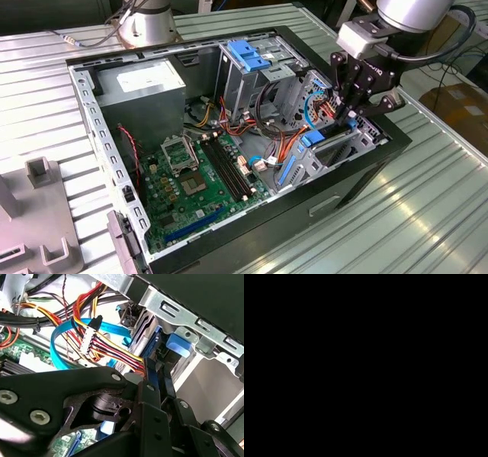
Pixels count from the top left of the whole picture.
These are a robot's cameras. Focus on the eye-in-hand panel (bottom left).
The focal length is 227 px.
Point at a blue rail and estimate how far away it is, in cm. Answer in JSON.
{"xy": [179, 345], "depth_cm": 15.2}
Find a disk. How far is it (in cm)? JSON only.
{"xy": [147, 331], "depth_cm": 17.7}
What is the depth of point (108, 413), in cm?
11.6
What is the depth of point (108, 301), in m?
0.223
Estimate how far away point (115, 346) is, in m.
0.156
